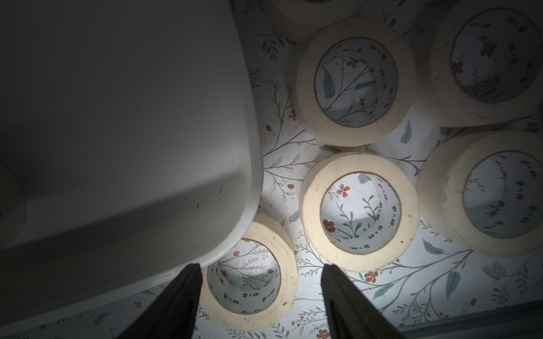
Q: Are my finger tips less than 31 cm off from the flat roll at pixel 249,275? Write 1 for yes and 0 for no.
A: 1
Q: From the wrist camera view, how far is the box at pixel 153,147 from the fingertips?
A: about 21 cm
